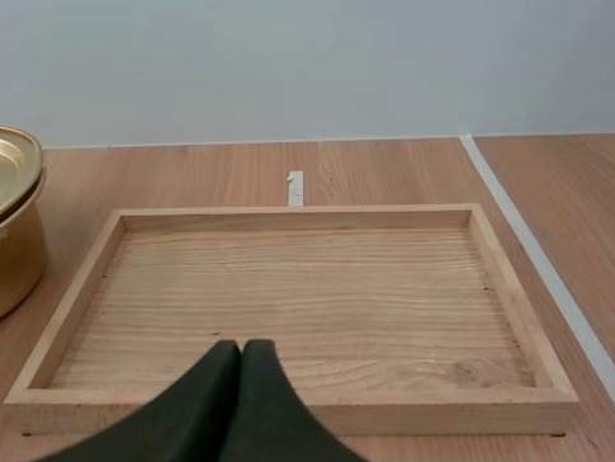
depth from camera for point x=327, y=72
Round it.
Approximately 44 centimeters.

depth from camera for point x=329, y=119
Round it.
Approximately 47 centimeters.

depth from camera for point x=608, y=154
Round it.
Approximately 44 centimeters.

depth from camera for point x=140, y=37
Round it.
Approximately 42 centimeters.

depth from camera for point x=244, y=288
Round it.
Approximately 30 centimeters.

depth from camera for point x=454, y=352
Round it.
Approximately 26 centimeters.

